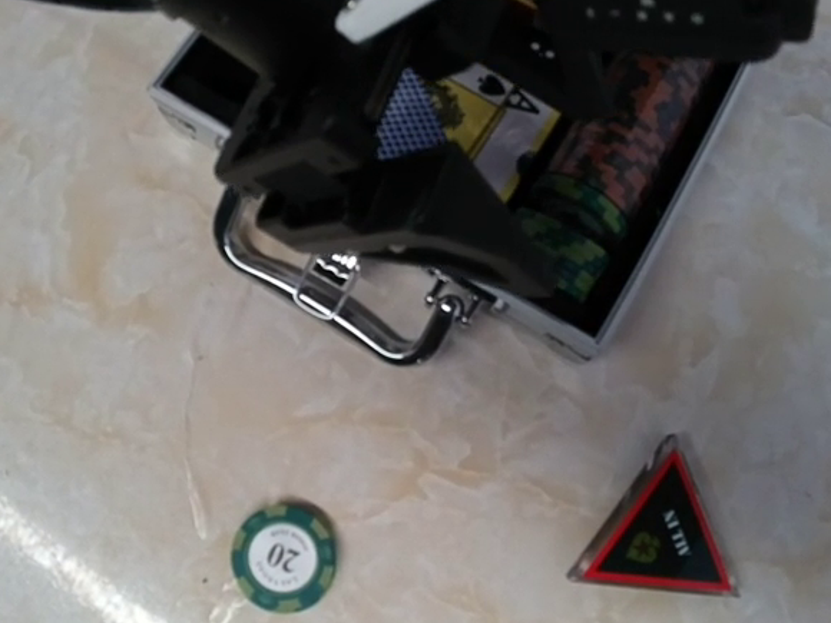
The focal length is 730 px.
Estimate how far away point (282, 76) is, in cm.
17.9
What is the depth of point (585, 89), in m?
0.226
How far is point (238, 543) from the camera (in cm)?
27.1
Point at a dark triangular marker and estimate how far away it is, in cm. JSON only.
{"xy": [656, 543], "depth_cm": 26.0}
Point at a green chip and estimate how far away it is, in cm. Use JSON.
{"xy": [284, 552], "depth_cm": 27.0}
